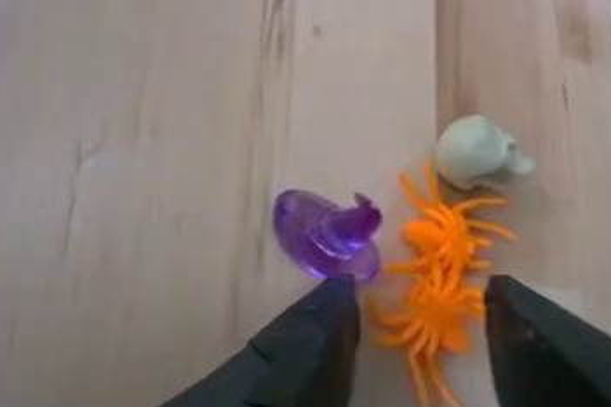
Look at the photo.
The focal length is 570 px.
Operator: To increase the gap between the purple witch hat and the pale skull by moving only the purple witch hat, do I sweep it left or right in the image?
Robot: Left
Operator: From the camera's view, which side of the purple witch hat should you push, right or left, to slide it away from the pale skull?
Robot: Right
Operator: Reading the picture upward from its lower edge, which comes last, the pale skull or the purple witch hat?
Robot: The pale skull
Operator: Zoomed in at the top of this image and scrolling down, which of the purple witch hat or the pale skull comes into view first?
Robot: The pale skull
